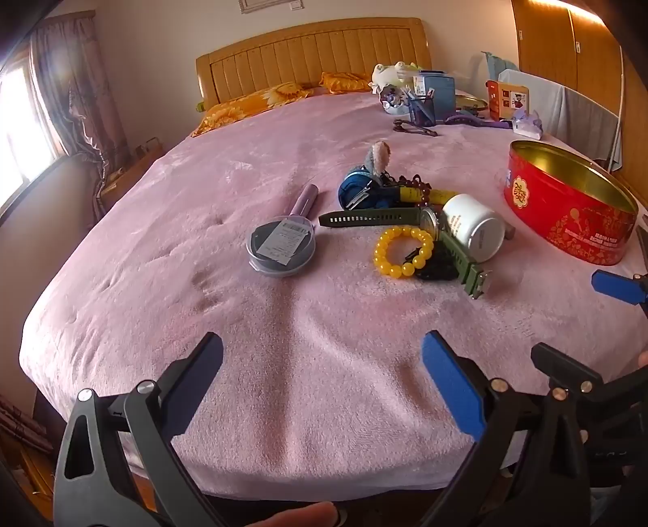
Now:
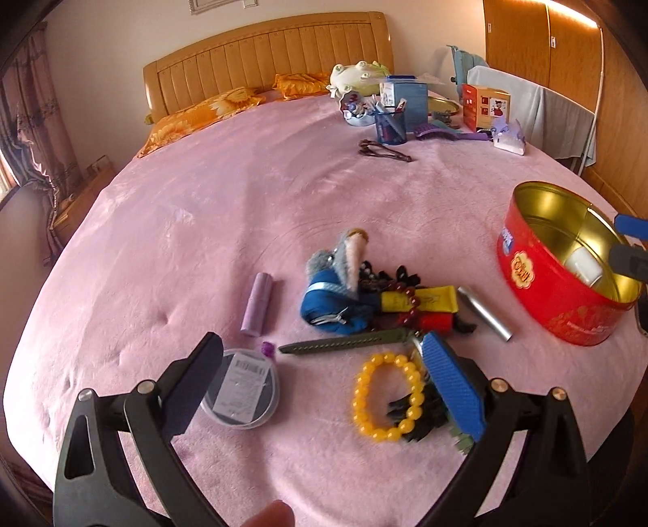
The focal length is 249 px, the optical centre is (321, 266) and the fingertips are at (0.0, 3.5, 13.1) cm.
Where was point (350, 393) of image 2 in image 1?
[373, 248]
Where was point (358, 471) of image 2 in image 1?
[376, 302]
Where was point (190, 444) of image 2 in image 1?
[224, 291]
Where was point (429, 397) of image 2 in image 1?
[438, 246]
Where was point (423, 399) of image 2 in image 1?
[433, 245]
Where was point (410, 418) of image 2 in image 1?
[422, 256]
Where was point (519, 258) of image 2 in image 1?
[516, 183]
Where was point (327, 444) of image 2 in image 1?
[351, 280]
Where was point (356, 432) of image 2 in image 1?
[376, 272]
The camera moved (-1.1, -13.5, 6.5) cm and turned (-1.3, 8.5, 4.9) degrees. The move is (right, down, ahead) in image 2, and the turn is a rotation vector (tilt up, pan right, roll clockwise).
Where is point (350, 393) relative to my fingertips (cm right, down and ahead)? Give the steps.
In image 1: (373, 248)
Lens distortion: too large to triangulate
Estimated depth ≈ 19.1 cm
Right of the camera ≈ 2.4 cm
Down from the camera ≈ 10.8 cm
Offset = (right, down, depth) − fingertips = (2.4, 10.8, 19.1) − (0.0, 3.5, 13.1) = (2.4, 7.3, 6.0) cm
Between the fingers? no
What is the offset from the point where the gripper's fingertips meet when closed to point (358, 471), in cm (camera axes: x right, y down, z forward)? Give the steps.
In image 1: (376, 302)
Lens distortion: too large to triangulate
Estimated depth ≈ 14.2 cm
Right of the camera ≈ 2.8 cm
Down from the camera ≈ 15.9 cm
Offset = (right, down, depth) − fingertips = (2.8, 15.9, 14.2) − (0.0, 3.5, 13.1) = (2.8, 12.4, 1.1) cm
Between the fingers? no
